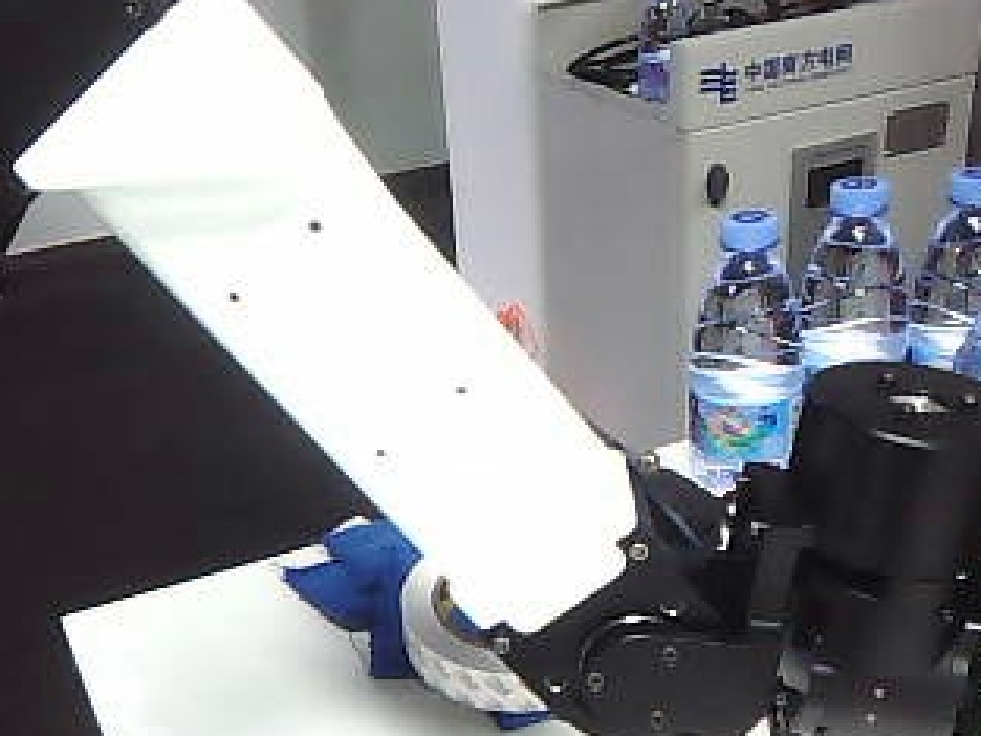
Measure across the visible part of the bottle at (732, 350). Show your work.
Actual size: about 6.0 cm
Opposite edges: (693, 350), (797, 350)
Apparent size = 797 - 693 = 104 px
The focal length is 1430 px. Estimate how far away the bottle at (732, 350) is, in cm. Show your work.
Depth = focal length * actual size / apparent size = 1430 * 6.0 / 104 = 82.5 cm
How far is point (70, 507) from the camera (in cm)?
259.5
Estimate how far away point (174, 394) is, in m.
2.96
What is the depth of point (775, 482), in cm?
43.4
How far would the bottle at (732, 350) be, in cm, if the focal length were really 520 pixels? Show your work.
Depth = focal length * actual size / apparent size = 520 * 6.0 / 104 = 30.0 cm
